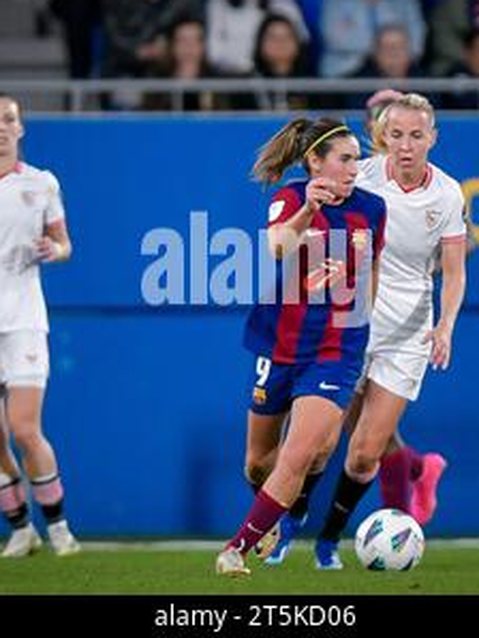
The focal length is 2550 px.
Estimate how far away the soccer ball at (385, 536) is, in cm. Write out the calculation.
Edges: (354, 542), (425, 542)
Real size ~ 34.1 cm
Size in the image = 425 - 354 = 71 px
Depth = focal length * real size / size in the image = 2550 * 34.1 / 71 = 1224.7 cm
